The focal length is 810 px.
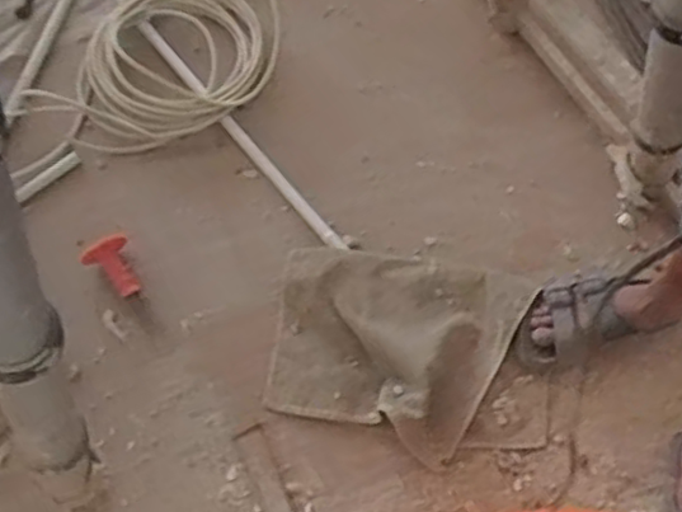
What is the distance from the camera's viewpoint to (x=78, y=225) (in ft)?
4.223

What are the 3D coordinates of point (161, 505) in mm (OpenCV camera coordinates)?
(-255, 354, 1160)

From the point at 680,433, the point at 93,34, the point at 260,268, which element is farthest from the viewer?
the point at 93,34

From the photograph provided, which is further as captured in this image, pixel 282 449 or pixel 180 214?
pixel 180 214

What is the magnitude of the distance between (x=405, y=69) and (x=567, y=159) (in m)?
0.322

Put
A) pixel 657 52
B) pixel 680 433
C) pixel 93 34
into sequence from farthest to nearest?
pixel 93 34 → pixel 680 433 → pixel 657 52

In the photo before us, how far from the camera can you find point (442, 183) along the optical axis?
4.308ft

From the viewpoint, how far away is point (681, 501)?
1.050 m

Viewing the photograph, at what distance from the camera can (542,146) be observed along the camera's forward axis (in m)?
1.348

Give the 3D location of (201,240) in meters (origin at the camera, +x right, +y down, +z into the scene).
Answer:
(-0.222, -0.024, 1.293)

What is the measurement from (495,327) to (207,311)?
440 millimetres

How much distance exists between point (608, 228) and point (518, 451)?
1.278ft

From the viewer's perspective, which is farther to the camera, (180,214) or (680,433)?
(180,214)

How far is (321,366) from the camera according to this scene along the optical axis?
1201 mm

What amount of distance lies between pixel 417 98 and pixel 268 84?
25.8 cm

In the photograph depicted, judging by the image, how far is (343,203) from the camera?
1.315 metres

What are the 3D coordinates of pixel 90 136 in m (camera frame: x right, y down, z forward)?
(-0.414, -0.198, 1.349)

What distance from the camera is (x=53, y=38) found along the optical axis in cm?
145.5

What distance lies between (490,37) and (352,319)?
0.588 meters

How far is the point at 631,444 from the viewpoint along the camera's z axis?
114.5 centimetres

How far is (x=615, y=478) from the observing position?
1127 millimetres

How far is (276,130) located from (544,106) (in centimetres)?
46.2

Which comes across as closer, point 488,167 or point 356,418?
point 356,418
